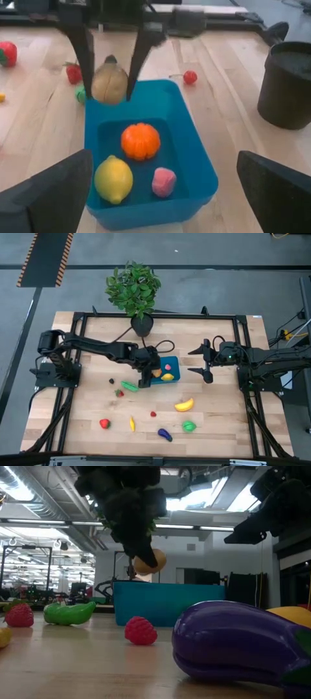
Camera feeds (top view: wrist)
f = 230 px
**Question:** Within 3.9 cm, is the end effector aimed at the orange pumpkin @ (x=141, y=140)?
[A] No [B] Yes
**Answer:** A

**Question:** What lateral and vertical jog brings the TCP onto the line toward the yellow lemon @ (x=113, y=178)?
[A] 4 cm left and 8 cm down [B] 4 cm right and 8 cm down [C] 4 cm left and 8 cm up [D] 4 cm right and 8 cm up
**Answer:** A

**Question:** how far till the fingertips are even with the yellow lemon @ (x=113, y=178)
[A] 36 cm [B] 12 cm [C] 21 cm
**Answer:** B

